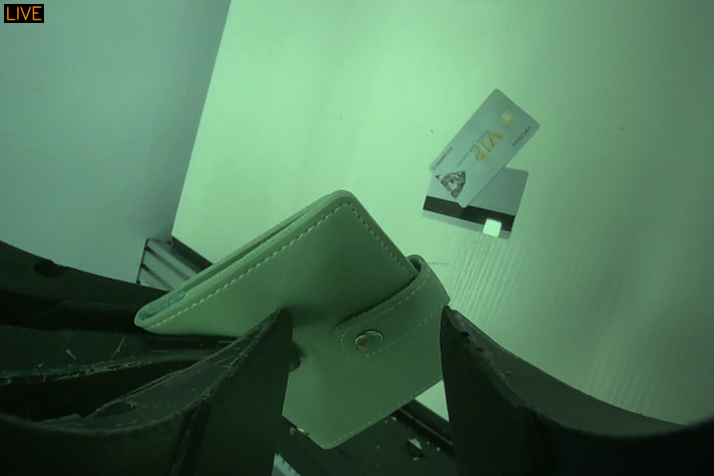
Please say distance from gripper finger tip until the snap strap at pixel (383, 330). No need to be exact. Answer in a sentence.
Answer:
The gap between the jaw tips and the snap strap at pixel (383, 330) is about 12mm.
